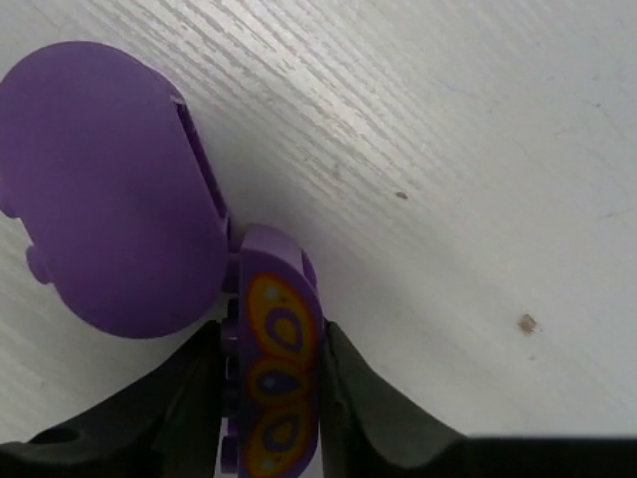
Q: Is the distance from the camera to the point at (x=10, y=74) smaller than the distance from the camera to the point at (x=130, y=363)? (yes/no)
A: Yes
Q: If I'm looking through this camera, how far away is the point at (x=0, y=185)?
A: 11.6cm
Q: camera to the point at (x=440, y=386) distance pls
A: 16.8cm
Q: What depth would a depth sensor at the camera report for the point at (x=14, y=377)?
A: 15.0cm
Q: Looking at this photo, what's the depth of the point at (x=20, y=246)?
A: 14.3cm
